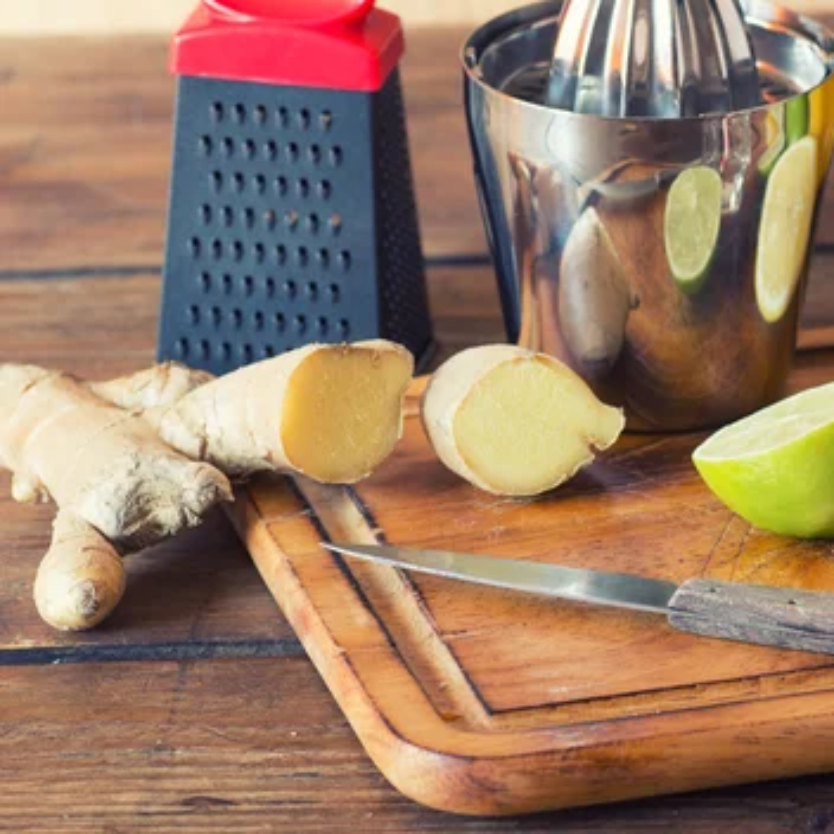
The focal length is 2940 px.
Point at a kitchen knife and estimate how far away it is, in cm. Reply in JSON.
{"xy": [773, 617], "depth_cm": 72.0}
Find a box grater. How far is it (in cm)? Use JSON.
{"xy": [287, 167], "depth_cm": 86.4}
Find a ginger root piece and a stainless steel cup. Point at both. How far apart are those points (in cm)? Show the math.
Ginger root piece: pixel (299, 413), depth: about 77.7 cm
Stainless steel cup: pixel (621, 226), depth: about 81.6 cm
Difference across the image: about 9.9 cm
Depth difference = 81.6 - 77.7 = 3.9 cm
Straight-line distance = sqrt(difference across the image^2 + depth difference^2) = sqrt(9.9^2 + 3.9^2) = 10.6 cm
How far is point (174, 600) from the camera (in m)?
0.767
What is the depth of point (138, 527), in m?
0.770
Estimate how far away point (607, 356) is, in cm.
83.8
